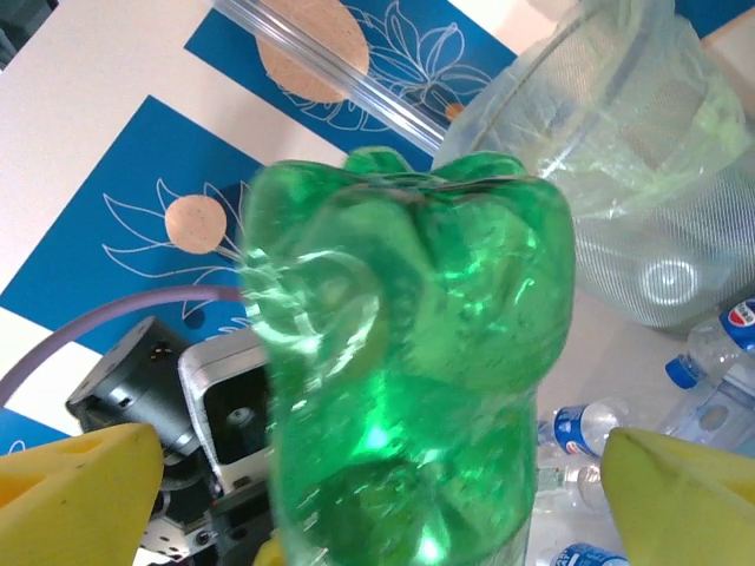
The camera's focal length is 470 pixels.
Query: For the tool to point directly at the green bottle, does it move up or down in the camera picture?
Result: Up.
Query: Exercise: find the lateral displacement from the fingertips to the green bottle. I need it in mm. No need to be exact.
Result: Right 4 mm.
